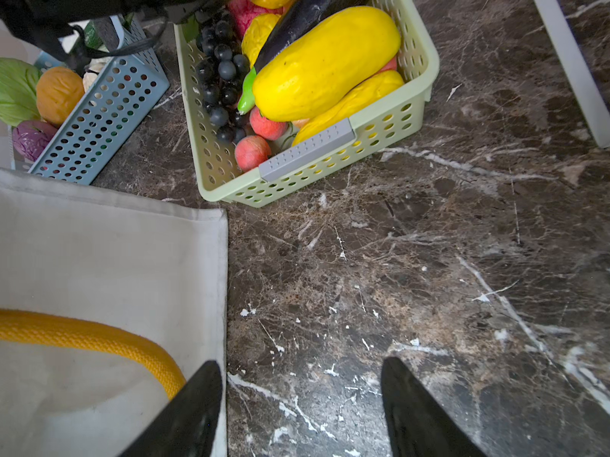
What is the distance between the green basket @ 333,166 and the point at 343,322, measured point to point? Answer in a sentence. The estimated distance from the point at 343,322 to the green basket @ 333,166 is 14.3 centimetres.
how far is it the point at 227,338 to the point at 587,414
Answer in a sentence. The vector from the point at 227,338 to the point at 587,414 has a length of 30.4 centimetres.
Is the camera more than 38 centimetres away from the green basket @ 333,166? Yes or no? no
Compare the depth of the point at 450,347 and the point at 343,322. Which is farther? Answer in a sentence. Seen from the camera, of the point at 450,347 and the point at 343,322 the further one is the point at 343,322.
